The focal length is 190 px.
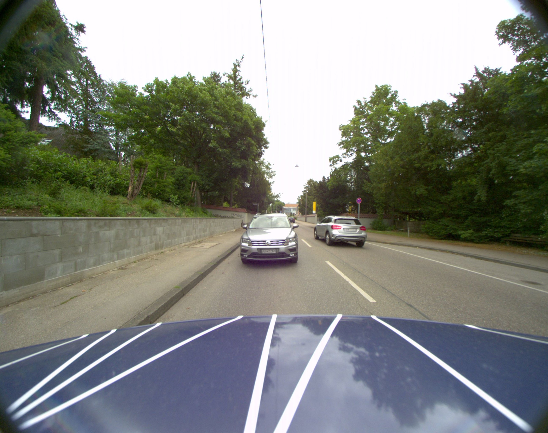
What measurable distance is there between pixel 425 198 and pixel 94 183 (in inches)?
786

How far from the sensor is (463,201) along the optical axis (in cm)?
1196

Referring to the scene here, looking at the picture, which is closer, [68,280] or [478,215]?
[68,280]

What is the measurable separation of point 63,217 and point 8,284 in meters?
2.47

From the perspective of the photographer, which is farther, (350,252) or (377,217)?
(377,217)

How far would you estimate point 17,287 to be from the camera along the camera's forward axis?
2931mm

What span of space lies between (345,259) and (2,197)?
9.66 meters

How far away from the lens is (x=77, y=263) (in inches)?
149

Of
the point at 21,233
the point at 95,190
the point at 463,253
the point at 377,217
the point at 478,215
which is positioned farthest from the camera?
the point at 377,217

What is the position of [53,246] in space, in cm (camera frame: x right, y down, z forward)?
(-390, 49, 338)

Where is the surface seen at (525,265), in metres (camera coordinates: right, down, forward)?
(8.94, 1.66, 6.87)

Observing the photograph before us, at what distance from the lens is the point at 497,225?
10946 mm

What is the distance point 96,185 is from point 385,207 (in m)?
27.0

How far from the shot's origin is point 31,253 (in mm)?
3070

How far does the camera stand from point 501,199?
37.6 ft

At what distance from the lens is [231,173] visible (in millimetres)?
18773

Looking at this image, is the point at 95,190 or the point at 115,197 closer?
the point at 95,190

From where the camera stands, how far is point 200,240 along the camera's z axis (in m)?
9.98

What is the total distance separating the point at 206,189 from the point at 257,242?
15.1m

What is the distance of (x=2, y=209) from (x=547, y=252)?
1925cm

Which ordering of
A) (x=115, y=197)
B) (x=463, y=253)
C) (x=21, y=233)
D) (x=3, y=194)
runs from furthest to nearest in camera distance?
(x=115, y=197) → (x=463, y=253) → (x=3, y=194) → (x=21, y=233)

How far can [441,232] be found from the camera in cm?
1310

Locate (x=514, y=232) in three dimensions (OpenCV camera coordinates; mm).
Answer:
(13299, 780, 10696)
